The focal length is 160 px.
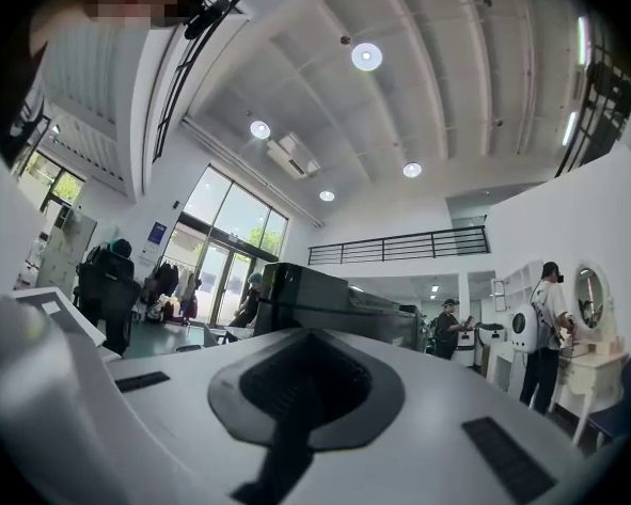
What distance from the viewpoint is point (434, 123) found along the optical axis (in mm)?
3248

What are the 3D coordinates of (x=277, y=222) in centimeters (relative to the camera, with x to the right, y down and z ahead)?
(-149.3, -116.1, 610.8)

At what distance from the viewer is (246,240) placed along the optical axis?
16.391 feet

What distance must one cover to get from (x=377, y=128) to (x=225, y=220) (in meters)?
5.299

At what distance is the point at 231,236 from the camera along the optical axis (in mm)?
4579

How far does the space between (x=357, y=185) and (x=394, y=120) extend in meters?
2.721

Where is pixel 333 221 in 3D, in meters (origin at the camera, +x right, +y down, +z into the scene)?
(0.750, -1.279, 6.564)

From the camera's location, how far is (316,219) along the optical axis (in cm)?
663.0

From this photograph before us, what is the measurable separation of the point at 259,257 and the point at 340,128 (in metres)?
4.835

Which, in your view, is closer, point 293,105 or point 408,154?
point 293,105

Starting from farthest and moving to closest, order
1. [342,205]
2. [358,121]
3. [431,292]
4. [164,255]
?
[342,205]
[431,292]
[358,121]
[164,255]

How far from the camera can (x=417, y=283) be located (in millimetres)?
4487

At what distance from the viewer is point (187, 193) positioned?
3387 millimetres

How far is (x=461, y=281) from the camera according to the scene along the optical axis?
3.310 meters

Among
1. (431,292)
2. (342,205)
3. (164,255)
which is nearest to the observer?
(164,255)

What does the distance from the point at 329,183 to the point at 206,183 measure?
430.3cm

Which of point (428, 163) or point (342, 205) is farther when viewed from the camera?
point (342, 205)

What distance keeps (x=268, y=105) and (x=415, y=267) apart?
242.86 inches

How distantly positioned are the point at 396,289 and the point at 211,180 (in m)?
7.017

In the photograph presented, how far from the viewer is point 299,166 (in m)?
4.245

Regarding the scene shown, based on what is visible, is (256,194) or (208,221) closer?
(208,221)

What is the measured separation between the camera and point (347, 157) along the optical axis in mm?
4892

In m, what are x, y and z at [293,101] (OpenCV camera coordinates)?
(-0.588, -4.025, 3.341)
